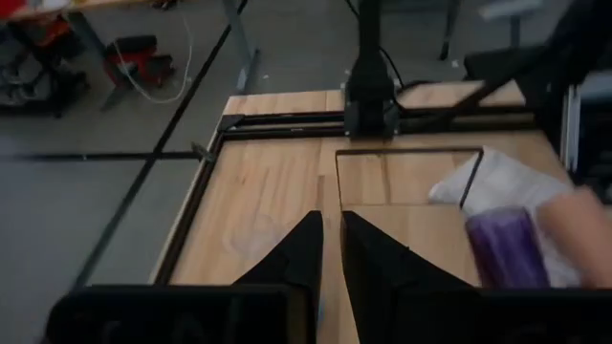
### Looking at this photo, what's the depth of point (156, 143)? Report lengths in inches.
90.3

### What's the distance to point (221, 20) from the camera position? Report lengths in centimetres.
356.0

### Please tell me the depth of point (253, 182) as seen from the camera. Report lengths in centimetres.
67.2

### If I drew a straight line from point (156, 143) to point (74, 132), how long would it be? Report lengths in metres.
0.868

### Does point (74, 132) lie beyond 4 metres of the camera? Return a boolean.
False

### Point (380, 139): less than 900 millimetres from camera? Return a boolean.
True

